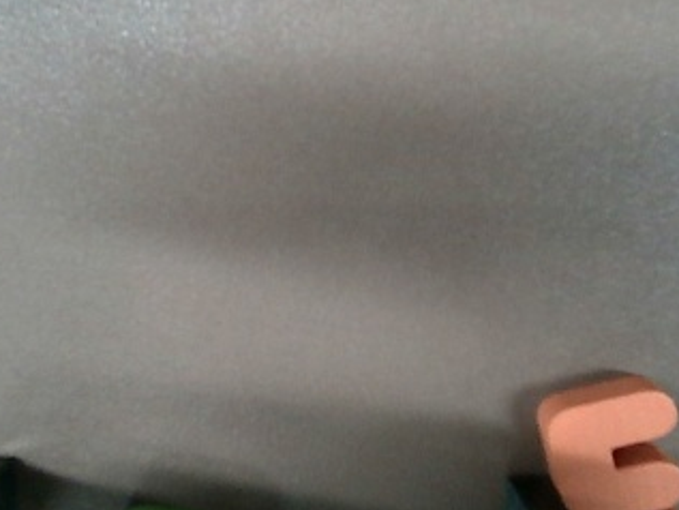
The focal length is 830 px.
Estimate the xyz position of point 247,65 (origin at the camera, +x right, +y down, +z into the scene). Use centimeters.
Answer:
(-1.5, -3.0, 12.9)

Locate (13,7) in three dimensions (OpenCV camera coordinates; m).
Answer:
(-0.052, -0.039, 0.128)

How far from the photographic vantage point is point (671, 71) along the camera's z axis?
12.9 centimetres

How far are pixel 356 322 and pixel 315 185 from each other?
24 mm

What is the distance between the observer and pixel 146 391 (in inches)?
5.54

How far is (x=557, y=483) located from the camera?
0.135 m

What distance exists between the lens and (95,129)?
0.432ft

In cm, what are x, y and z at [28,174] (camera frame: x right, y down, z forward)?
(-5.1, -1.3, 13.3)

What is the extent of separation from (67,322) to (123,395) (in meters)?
0.015

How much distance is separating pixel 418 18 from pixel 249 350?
0.060 m

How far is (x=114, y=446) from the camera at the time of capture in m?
0.143

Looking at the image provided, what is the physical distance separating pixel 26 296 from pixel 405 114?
69 mm

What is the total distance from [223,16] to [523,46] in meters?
0.047

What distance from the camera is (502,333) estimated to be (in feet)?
0.452

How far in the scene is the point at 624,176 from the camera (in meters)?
0.132

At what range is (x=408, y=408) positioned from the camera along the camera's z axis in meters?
0.140

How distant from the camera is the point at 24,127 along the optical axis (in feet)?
0.433

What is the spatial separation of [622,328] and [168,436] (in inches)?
3.05
